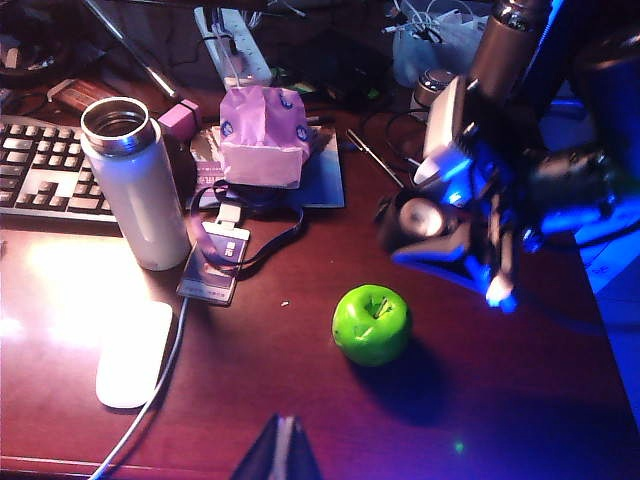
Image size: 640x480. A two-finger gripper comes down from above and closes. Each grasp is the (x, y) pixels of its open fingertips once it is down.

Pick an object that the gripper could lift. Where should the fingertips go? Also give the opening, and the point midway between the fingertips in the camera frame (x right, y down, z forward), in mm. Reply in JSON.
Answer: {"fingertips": [[331, 311], [412, 344]], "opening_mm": 90, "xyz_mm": [44, 90, 470]}

